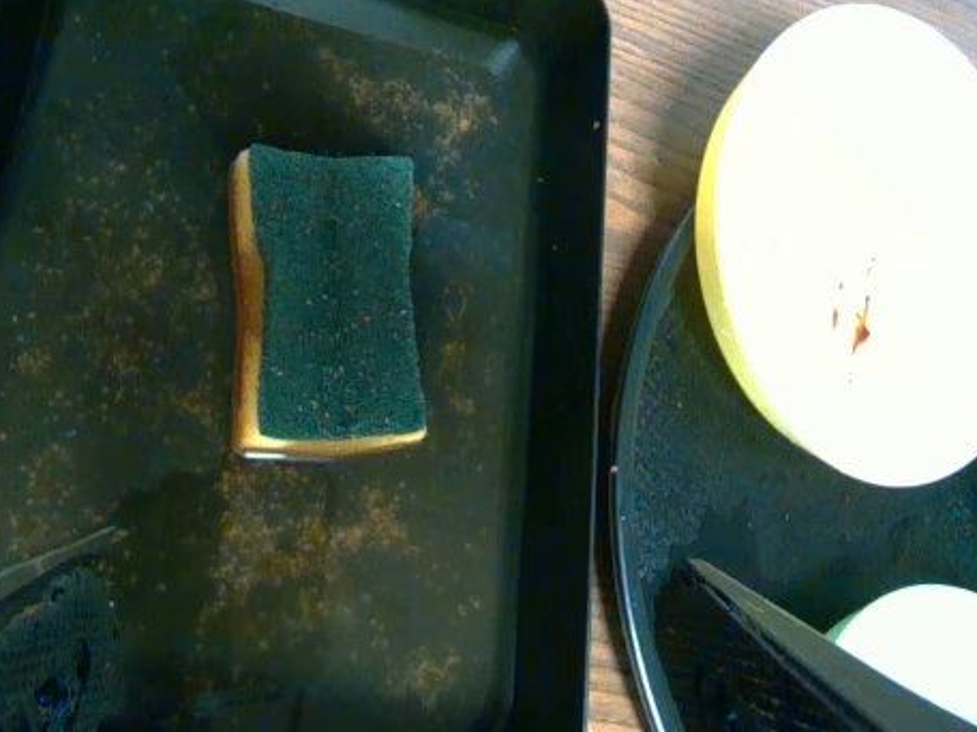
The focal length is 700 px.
Please estimate the real-world length of the sponge, taking its longest visible dimension. In millimeters, please.
89
I'm curious how wide the sponge is. In millimeters, please.
51
Give me the range from the camera to the small rectangular tray. In millimeters, please.
215
Tell me the distance from the viewpoint to the sponge. In millimeters, please.
198
